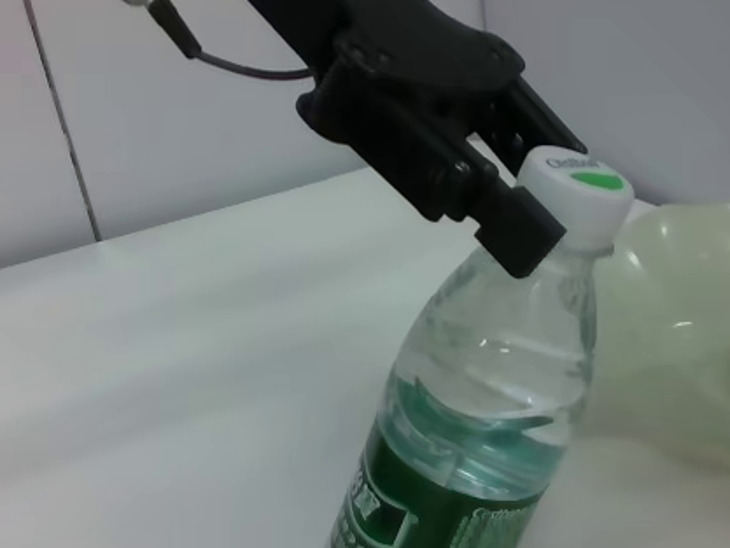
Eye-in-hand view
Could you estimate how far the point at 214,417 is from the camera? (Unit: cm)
55.8 cm.
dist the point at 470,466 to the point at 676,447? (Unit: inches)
6.9 in
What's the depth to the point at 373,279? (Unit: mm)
Roughly 698 mm.
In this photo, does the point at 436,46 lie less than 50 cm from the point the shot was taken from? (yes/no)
yes
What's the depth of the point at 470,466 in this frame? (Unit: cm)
I'd estimate 31.3 cm.
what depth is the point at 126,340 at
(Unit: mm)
Approximately 667 mm.
